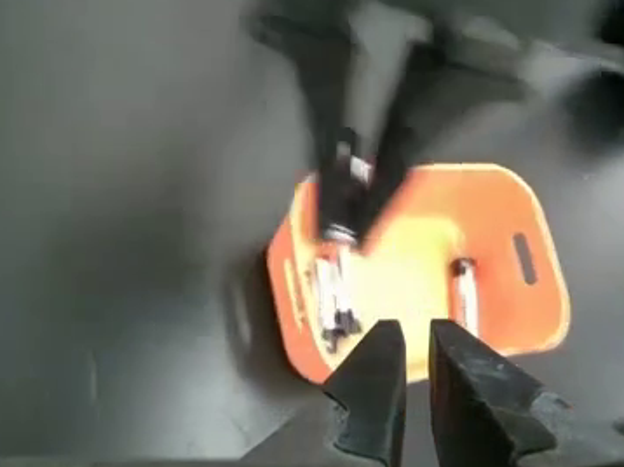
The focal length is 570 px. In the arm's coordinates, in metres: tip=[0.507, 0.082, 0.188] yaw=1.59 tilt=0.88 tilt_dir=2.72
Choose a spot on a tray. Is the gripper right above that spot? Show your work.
Tray: pixel (508, 263)
Spot straight below the gripper: (197, 430)
Gap right in the picture ≈ 0.180 m
Gap up in the picture ≈ 0.109 m
Picture right, in the arm's axes = (cos(yaw), sin(yaw)) = (cos(1.59), sin(1.59)) = (-0.019, 1.000)
Picture up, in the arm's axes = (-sin(yaw), cos(yaw)) = (-1.000, -0.019)
Move = gap right · picture right + gap up · picture up = 0.180 · (-0.019, 1.000) + 0.109 · (-1.000, -0.019) = (-0.112, 0.178) m
Goal = tip + move = (0.507, 0.082) + (-0.112, 0.178) = (0.395, 0.260) m
Distance to move = √((-0.112)² + 0.178²) = 0.210 m
Lined up (within 0.02 m)? 0.210 ≥ 0.02, so no
